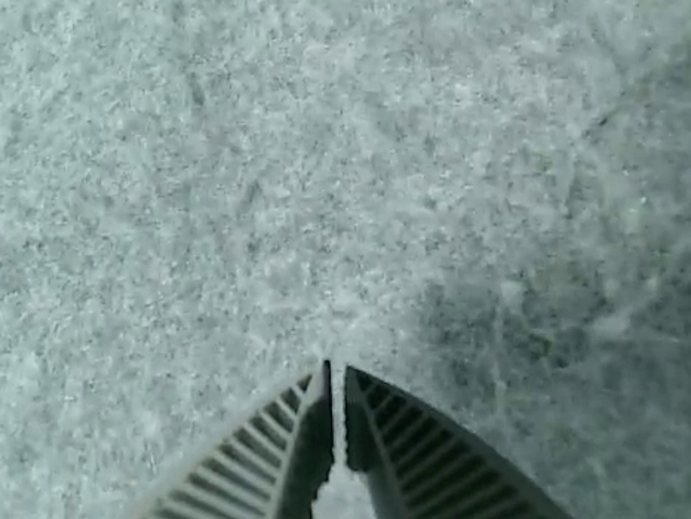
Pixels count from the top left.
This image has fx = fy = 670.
The point at 64,116 nearer to the lens than the point at 651,396?
[a] No [b] Yes
=> a
Is the distance from the camera to the point at 301,478 greater than the distance to the point at 582,2?
[a] No [b] Yes
=> a
Which one's nearer, the point at 48,220 or the point at 438,229?
[a] the point at 438,229 [b] the point at 48,220
=> a
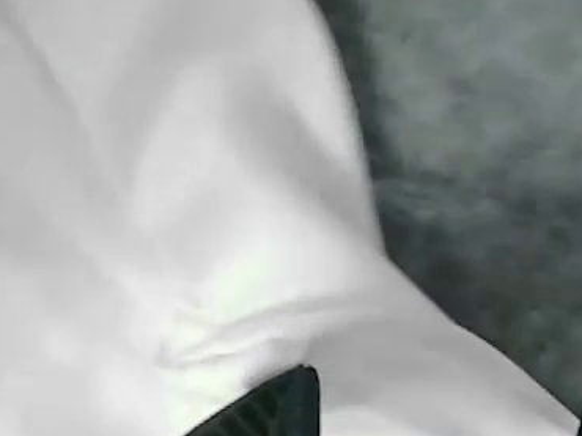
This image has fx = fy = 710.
The point at 46,391 nearer to the lens than the point at 502,164?
[a] Yes [b] No
=> b
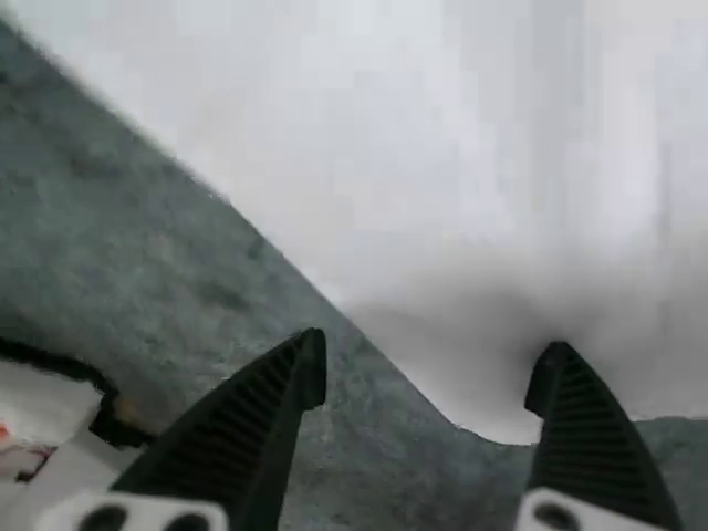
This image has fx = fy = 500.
The point at 339,423 nearer to the lens than the point at 258,123?
[a] No [b] Yes
=> a
